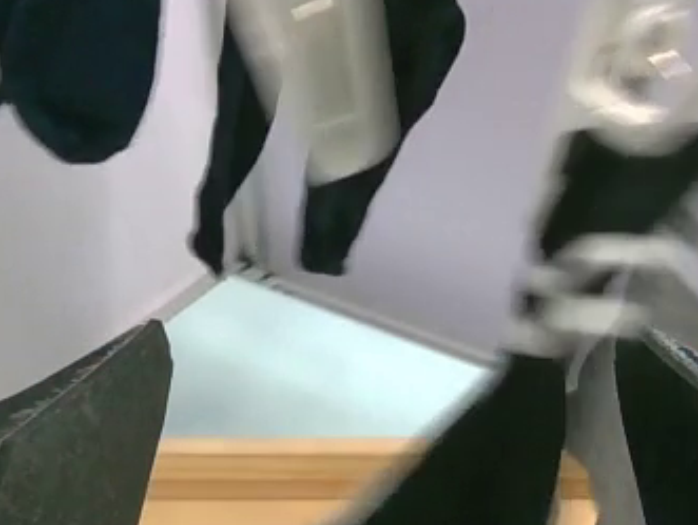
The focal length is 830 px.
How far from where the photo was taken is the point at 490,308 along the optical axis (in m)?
0.755

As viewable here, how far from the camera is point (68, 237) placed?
0.695 metres

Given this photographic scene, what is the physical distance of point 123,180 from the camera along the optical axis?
731mm

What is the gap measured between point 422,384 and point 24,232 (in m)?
0.347

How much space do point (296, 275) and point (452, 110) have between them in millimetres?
273

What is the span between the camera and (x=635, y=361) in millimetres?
136

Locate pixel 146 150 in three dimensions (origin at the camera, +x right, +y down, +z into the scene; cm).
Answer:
(-17.9, -10.0, 74.4)

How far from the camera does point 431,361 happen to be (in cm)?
73.7

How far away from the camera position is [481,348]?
76.4 centimetres

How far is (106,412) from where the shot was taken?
123 millimetres

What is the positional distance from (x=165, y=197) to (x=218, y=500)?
30.5 centimetres

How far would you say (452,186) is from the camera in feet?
2.357

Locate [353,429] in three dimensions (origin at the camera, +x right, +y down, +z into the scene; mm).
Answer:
(4, 135, 671)

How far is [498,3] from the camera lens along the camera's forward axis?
62.0cm

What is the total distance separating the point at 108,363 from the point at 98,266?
63.6 cm

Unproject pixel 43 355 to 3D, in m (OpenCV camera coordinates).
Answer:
(-0.255, 0.077, 0.707)
